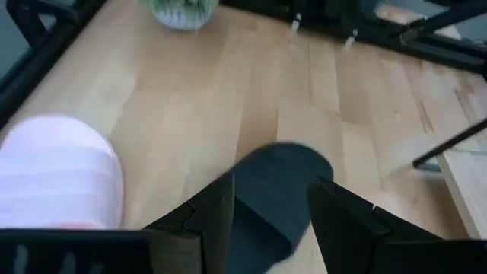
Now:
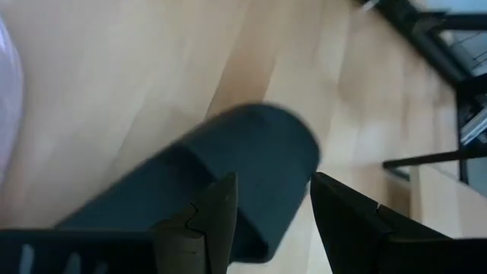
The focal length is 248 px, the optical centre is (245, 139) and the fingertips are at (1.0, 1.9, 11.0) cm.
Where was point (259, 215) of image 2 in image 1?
[280, 220]
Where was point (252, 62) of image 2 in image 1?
[260, 114]
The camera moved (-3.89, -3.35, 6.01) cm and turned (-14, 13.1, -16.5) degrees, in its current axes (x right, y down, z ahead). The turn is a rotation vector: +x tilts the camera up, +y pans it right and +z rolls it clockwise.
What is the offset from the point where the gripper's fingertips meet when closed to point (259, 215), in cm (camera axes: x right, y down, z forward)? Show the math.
Same point in image 1: (280, 220)
Lens distortion: small
Corrected for the turn = (280, 220) rotated by (14, -13.1, 16.5) degrees = (208, 156)
Parallax in y = 156 - 215 = -59 px
Pixels from centre = 156 - 139 = 17 px
Depth = (focal length * move down - pixels from centre * move ahead) / parallax = (248 * (-3.35) - 17 * 6.01) / (-59) = (-830.8 - 102.17) / (-59) = -932.97 / (-59) = 15.8 cm
Right of the camera = (x - centre x) * depth / focal length = (259 - 245) * 15.8 / 248 = 0.9 cm
Down from the camera = (y - centre y) * depth / focal length = (215 - 139) * 15.8 / 248 = 4.8 cm
From the fingertips = (right, down, depth) - fingertips = (0.9, 4.8, 15.8) - (1.0, 1.9, 11.0) = (-0.1, 2.9, 4.8) cm
Between the fingers? no
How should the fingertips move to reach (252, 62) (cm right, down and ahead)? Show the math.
Same point in image 1: (260, 114)
Lens distortion: small
Corrected for the turn = (260, 114) rotated by (14, -13.1, 16.5) degrees = (219, 47)
Parallax in x = 219 - 252 = -33 px
Pixels from centre = 219 - 245 = -26 px
Depth = (focal length * move right - pixels from centre * move ahead) / parallax = (248 * (-3.89) - (-26) * 6.01) / (-33) = (-964.72 - (-156.26)) / (-33) = -808.46 / (-33) = 24.5 cm
Right of the camera = (x - centre x) * depth / focal length = (252 - 245) * 24.5 / 248 = 0.7 cm
Down from the camera = (y - centre y) * depth / focal length = (62 - 139) * 24.5 / 248 = -7.6 cm
From the fingertips = (right, down, depth) - fingertips = (0.7, -7.6, 24.5) - (1.0, 1.9, 11.0) = (-0.3, -9.5, 13.5) cm
Between the fingers? no
